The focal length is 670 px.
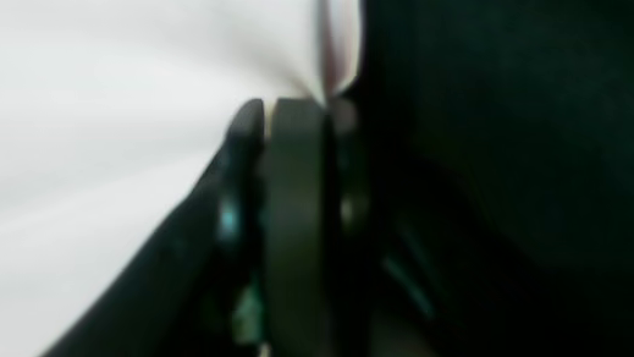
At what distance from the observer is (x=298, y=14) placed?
0.422 feet

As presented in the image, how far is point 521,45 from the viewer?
5.19 inches

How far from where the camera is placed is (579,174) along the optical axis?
13.0cm

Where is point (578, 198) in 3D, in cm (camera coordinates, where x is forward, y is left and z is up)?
(13.1, -5.1, -0.4)

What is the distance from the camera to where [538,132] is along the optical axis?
132mm

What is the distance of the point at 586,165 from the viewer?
13.0 centimetres

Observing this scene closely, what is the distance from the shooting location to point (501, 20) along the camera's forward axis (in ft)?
0.43

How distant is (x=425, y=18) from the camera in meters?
0.14

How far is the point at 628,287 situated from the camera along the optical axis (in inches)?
5.07

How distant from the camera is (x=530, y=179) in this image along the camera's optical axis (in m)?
0.13
